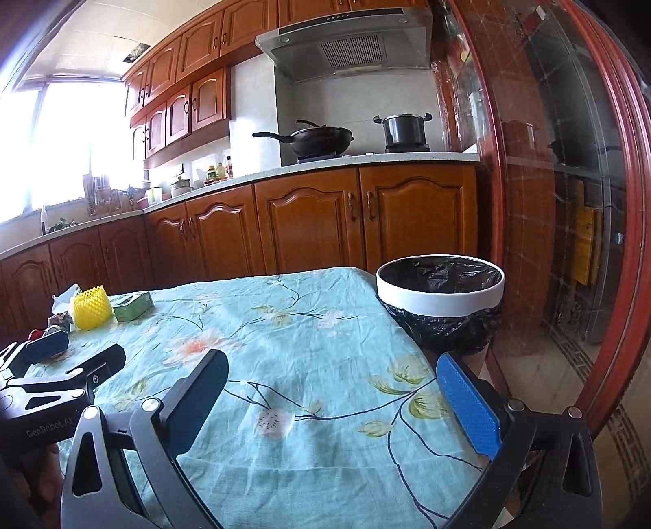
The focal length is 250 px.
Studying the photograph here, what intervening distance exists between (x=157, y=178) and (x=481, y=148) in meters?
2.516

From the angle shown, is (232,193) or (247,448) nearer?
(247,448)

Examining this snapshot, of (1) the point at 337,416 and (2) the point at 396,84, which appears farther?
(2) the point at 396,84

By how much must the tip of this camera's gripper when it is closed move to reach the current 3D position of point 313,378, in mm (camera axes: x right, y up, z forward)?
(-16, -51, 79)

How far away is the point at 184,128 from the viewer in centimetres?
127.1

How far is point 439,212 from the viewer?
858mm

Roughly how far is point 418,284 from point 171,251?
1400mm

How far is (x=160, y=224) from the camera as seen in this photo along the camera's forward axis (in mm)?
1240

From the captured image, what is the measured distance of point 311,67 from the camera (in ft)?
3.742

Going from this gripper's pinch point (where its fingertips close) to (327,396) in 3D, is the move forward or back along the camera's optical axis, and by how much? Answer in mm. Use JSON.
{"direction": "forward", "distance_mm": 57}

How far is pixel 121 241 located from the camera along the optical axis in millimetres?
1119

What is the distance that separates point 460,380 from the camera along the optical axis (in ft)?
0.275

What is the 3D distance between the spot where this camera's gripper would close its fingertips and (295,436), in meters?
0.078

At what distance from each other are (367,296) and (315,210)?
68.8 centimetres

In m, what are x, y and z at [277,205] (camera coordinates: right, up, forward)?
(-0.225, 0.312, 1.015)

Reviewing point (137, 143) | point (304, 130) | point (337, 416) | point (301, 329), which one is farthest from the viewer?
point (137, 143)

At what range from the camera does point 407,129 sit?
3.177ft

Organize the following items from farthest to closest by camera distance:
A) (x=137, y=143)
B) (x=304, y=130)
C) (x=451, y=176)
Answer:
(x=137, y=143) → (x=304, y=130) → (x=451, y=176)

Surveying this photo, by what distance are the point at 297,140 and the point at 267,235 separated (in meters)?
0.495

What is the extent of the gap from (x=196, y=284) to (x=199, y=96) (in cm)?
151.9

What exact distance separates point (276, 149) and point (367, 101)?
0.650 meters

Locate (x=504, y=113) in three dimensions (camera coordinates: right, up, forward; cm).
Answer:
(56.9, 54.4, 53.4)

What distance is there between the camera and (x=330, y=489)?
10.3cm

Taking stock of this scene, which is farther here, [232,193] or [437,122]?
[437,122]

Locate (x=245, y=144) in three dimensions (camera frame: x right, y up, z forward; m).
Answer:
(-0.497, 0.790, 1.258)

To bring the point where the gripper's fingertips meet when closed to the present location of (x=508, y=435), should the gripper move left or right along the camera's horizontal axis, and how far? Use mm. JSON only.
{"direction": "right", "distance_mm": 51}

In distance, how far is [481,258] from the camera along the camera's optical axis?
900mm
